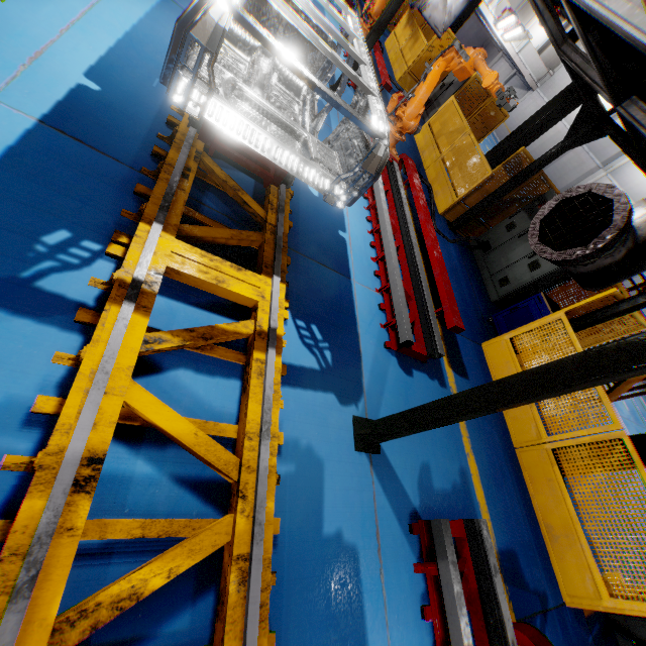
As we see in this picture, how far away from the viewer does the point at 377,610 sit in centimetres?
274

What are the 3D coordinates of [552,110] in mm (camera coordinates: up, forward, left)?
(5278, 8023, -5704)

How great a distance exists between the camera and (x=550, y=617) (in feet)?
13.5

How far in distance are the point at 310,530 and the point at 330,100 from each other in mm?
3424

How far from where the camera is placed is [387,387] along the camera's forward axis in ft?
13.6

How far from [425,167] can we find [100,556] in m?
10.9

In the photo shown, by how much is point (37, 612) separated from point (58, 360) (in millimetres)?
1338

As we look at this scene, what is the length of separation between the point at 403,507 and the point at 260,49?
6721mm

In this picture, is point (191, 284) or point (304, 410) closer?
point (191, 284)

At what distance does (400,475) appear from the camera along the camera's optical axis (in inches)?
141

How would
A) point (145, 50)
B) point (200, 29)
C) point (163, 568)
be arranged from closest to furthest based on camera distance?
point (163, 568)
point (200, 29)
point (145, 50)

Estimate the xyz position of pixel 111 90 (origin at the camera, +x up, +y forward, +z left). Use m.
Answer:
(2.51, 3.49, 2.28)

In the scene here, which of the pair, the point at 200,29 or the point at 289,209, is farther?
the point at 289,209

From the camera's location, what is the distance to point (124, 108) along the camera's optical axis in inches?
137

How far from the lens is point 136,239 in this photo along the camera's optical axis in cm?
265

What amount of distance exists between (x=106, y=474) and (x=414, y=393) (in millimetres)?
3549

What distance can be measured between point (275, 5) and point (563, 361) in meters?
3.35

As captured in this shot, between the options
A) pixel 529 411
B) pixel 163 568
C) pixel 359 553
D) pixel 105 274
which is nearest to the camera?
pixel 163 568

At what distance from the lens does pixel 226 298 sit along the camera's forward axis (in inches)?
122

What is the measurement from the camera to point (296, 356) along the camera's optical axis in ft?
11.2

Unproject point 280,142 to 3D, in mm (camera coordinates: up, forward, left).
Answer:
(1631, 2924, 388)

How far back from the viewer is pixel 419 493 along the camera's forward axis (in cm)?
366

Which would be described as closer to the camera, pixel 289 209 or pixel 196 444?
pixel 196 444
